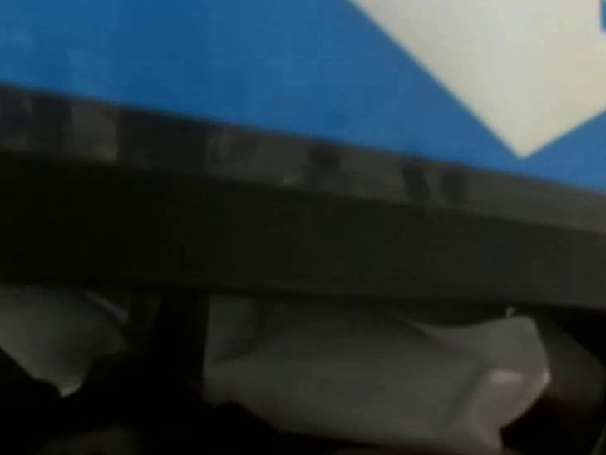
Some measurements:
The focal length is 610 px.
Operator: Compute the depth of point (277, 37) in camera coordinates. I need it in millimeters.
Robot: 93 millimetres
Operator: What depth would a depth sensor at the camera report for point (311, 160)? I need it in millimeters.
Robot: 93 millimetres
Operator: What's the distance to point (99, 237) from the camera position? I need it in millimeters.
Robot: 75 millimetres
